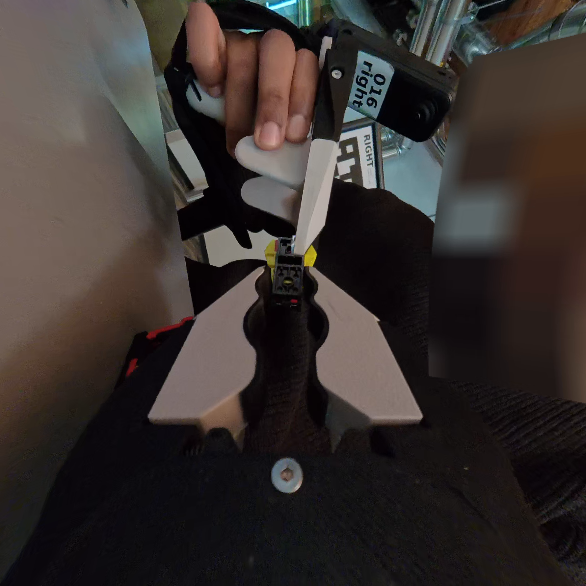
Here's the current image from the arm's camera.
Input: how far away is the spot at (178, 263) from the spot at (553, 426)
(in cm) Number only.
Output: 35.7
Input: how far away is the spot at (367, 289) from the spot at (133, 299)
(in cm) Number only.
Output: 23.0
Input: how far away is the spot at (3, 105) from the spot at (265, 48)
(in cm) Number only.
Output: 13.1
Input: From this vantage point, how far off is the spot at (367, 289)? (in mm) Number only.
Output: 300
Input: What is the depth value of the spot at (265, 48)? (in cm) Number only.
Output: 15.7
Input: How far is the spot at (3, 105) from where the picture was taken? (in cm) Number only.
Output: 10.5
